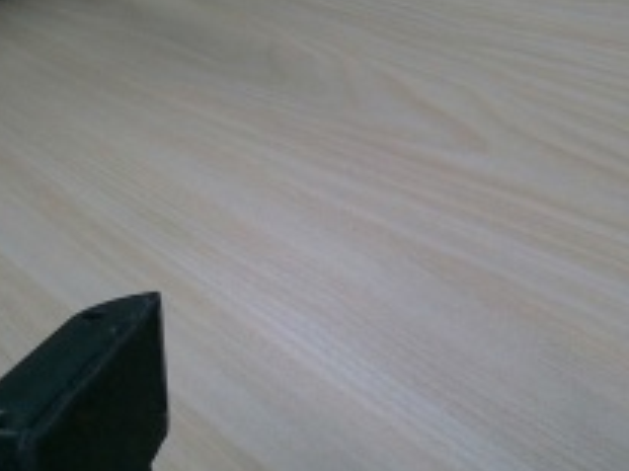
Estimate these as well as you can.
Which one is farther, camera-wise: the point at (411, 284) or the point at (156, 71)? the point at (156, 71)
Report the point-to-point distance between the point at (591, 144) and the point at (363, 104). approximately 8.6 cm
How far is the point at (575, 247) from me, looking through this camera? approximately 19.1 cm
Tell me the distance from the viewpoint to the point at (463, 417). approximately 15.8 cm
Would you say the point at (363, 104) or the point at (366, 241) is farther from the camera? the point at (363, 104)
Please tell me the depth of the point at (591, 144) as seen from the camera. approximately 22.2 cm
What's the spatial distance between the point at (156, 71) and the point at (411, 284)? approximately 16.8 cm
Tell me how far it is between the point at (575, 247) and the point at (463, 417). approximately 6.7 cm
